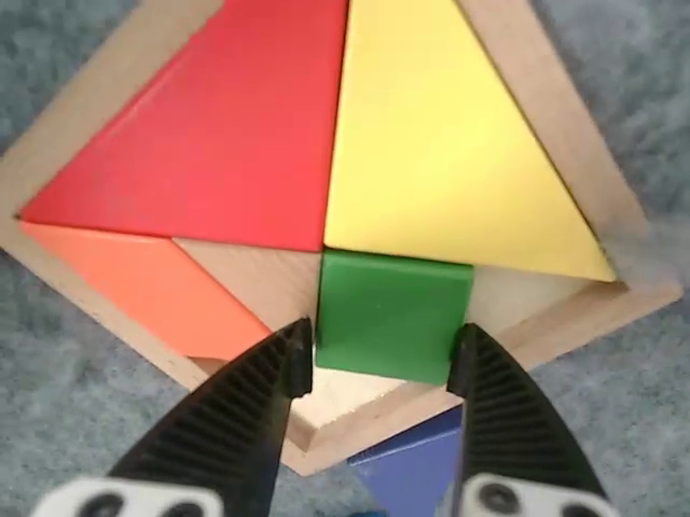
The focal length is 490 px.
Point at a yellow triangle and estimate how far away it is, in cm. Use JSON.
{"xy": [442, 141], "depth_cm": 10.1}
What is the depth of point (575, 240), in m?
0.112
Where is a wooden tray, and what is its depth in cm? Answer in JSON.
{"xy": [555, 120], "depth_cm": 9.9}
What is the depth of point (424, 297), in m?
0.117
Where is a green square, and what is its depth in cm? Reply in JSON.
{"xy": [394, 307], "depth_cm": 11.8}
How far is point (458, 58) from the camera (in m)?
0.093
